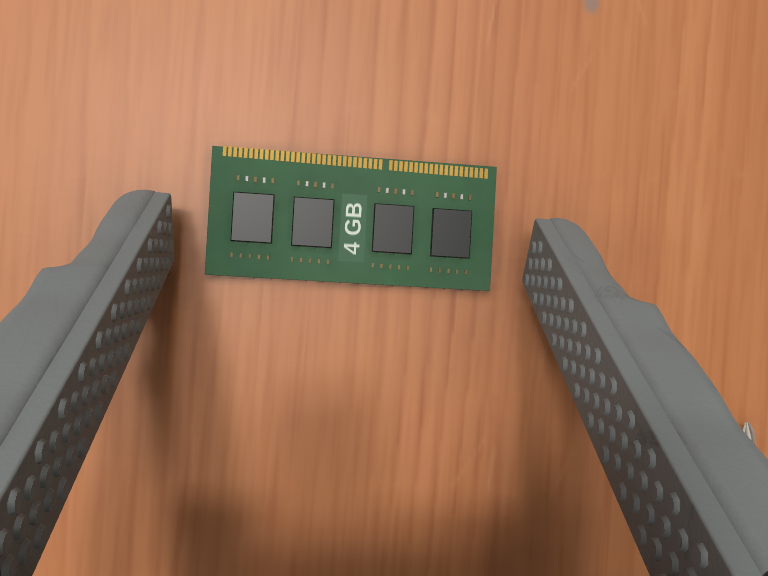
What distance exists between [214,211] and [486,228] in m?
0.065

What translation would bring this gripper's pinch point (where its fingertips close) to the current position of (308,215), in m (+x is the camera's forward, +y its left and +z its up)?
(0.003, 0.011, 0.006)

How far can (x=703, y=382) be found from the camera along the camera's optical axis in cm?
11.3

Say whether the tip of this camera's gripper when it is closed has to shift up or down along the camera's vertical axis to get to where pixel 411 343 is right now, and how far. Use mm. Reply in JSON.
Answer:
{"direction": "down", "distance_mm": 25}

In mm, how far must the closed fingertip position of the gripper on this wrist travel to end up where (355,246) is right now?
6

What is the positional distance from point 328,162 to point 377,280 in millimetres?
30

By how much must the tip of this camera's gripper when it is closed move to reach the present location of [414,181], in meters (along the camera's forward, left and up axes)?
(0.007, -0.014, 0.014)

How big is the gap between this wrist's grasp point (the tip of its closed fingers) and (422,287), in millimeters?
22

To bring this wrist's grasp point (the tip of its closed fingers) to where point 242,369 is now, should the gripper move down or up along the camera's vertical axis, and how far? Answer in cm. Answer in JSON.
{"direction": "down", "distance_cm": 3.1}

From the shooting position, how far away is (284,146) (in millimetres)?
174

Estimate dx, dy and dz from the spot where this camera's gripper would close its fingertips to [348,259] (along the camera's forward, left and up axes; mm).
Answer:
(5, 2, -5)

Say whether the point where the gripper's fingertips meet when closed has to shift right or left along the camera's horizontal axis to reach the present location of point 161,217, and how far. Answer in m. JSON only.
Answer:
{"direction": "left", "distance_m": 0.039}

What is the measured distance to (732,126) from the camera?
0.184 metres

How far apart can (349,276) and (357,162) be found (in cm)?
2.7

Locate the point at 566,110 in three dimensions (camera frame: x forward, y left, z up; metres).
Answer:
(0.180, -0.045, 0.044)

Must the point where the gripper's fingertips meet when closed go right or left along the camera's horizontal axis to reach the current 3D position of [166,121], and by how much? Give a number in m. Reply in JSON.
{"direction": "left", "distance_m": 0.044}

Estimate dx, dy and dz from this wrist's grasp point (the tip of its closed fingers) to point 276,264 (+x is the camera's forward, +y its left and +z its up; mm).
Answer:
(4, 18, -6)

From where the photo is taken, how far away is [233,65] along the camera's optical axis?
0.567ft

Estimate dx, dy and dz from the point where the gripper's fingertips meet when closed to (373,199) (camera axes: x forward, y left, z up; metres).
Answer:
(0.006, -0.004, 0.010)

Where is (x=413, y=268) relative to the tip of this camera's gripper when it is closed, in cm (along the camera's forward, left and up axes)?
(0.7, -1.4, -0.7)
